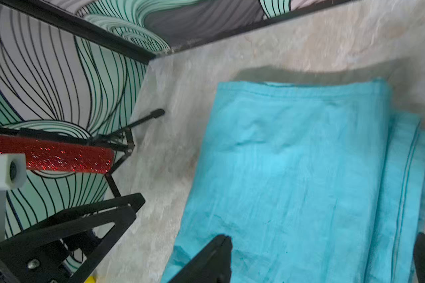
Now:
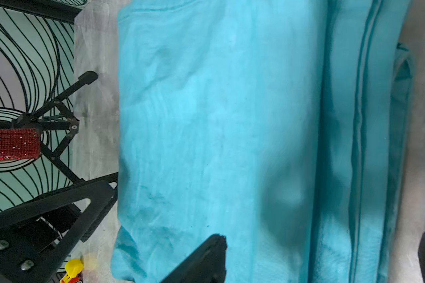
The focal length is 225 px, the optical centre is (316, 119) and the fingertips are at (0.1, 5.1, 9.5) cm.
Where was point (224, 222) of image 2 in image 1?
[300, 250]
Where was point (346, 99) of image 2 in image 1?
[395, 187]
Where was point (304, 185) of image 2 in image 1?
[367, 231]
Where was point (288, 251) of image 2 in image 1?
[354, 273]
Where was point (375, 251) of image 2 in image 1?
out of view
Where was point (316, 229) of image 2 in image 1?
[368, 263]
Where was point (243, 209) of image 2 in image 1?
[317, 243]
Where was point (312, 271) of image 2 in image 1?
out of view
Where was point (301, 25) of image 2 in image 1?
[374, 142]
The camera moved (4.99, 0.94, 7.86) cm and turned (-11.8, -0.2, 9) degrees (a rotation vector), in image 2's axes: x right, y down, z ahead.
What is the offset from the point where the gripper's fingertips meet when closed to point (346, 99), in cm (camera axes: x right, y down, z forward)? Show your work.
Same point in image 1: (395, 187)
Lens distortion: small
Without the rotation = (395, 187) rotated by (11.8, 0.2, -9) degrees = (399, 126)
Parallax in x = 399 - 346 = 53 px
Pixels from centre = 399 - 316 = 83 px
Depth = (focal length × move right - pixels from centre × move ahead) / parallax = (225 × 4.99 - 83 × 7.86) / 53 = (1122.75 - 652.38) / 53 = 470.37 / 53 = 8.9 cm
Right of the camera = (x - centre x) × depth / focal length = (346 - 316) × 8.9 / 225 = 1.2 cm
Down from the camera = (y - centre y) × depth / focal length = (99 - 119) × 8.9 / 225 = -0.8 cm
From the fingertips = (right, down, depth) - fingertips = (1.2, -0.8, 8.9) - (0.1, 5.1, 9.5) = (1.1, -5.9, -0.6) cm
Between the fingers? no
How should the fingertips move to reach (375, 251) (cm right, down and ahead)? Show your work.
Same point in image 1: out of view, so can't triangulate
Depth by eye ≈ 9.6 cm
Right of the camera ≈ 2.5 cm
Down from the camera ≈ 5.3 cm
From the fingertips = (right, down, depth) - fingertips = (2.5, 5.3, 9.6) - (0.1, 5.1, 9.5) = (2.4, 0.2, 0.1) cm
Between the fingers? maybe
